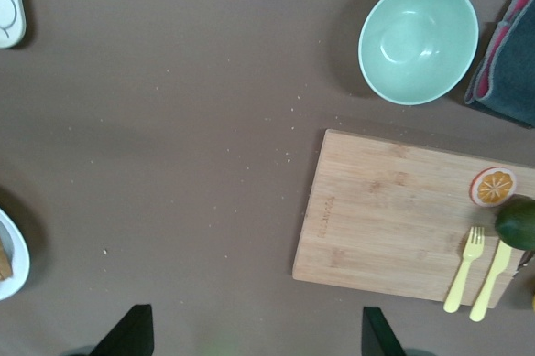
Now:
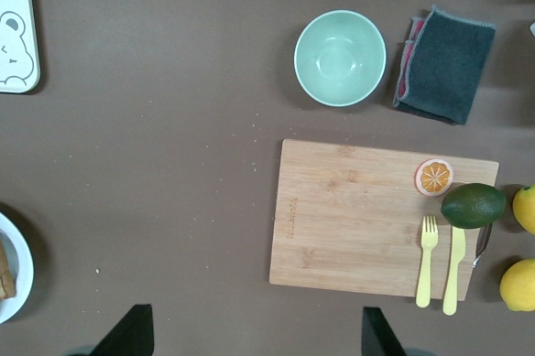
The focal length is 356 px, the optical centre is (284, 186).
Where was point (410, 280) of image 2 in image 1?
[442, 286]
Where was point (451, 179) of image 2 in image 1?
[512, 191]
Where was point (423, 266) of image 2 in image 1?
[459, 275]
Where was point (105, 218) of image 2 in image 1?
[113, 199]
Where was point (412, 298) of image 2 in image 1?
[440, 303]
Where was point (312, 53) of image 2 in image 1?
[379, 28]
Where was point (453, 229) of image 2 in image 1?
[500, 242]
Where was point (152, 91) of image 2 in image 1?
[170, 57]
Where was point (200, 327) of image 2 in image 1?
[214, 311]
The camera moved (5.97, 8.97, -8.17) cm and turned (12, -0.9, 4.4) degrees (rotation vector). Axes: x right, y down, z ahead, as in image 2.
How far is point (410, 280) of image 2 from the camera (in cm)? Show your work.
Match in image 1: (442, 286)
Lens distortion: small
Corrected for the turn = (442, 286) rotated by (-12, 0.9, -4.4) degrees = (473, 360)
Disparity in y = 360 - 280 = 80 px
Pixels from centre = 360 - 186 = 174 px
Depth = (focal length × move down - pixels from centre × move ahead) / disparity = (356 × 8.97 - 174 × (-8.17)) / 80 = (3193.32 - (-1421.58)) / 80 = 4614.9 / 80 = 57.7 cm
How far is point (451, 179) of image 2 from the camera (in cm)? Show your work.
Match in image 1: (512, 191)
Lens distortion: small
Corrected for the turn = (512, 191) rotated by (-12, 0.9, -4.4) degrees = (527, 249)
Disparity in x = 527 - 451 = 76 px
Pixels from centre = 527 - 284 = 243 px
Depth = (focal length × move right - pixels from centre × move ahead) / disparity = (356 × 5.97 - 243 × (-8.17)) / 76 = (2125.32 - (-1985.31)) / 76 = 4110.63 / 76 = 54.1 cm
